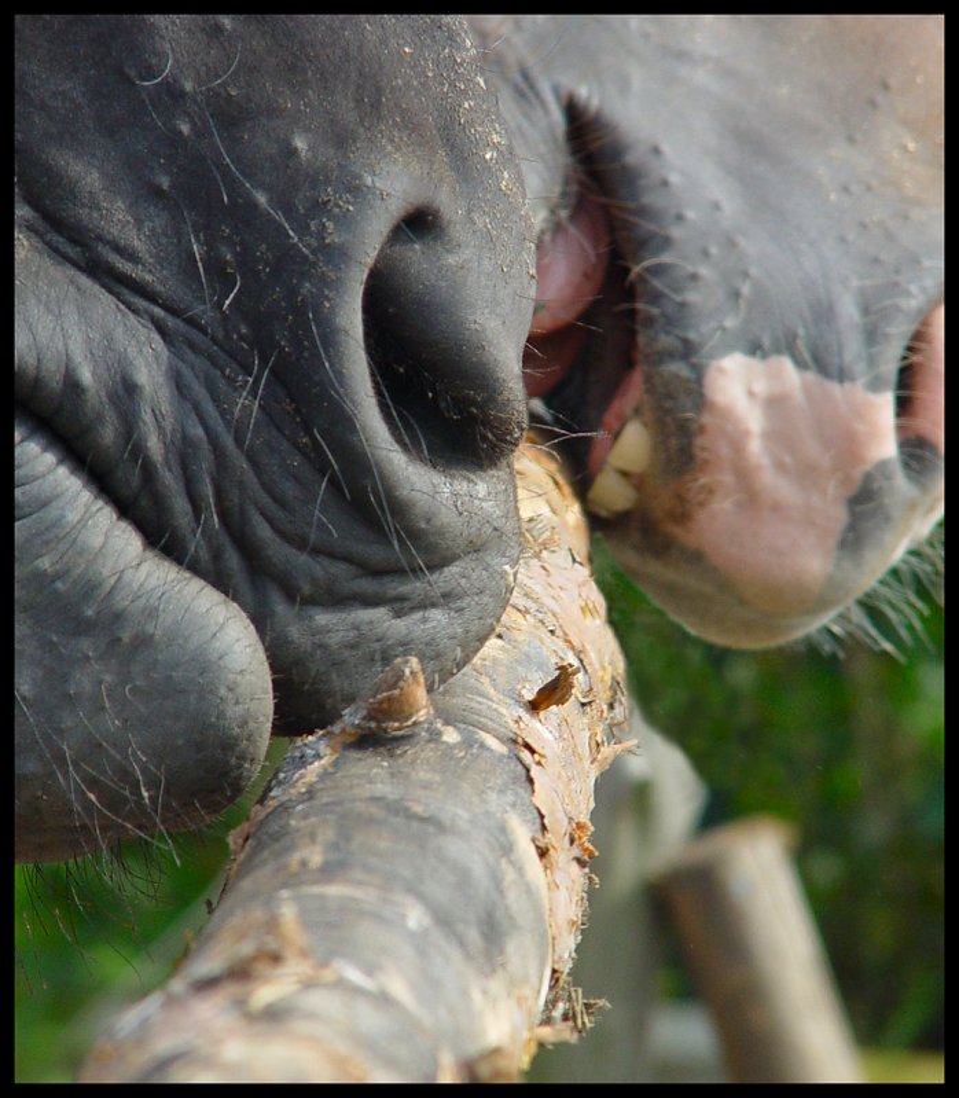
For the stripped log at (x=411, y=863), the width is 4.7 inches.
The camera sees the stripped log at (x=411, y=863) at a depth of 28.3 inches.
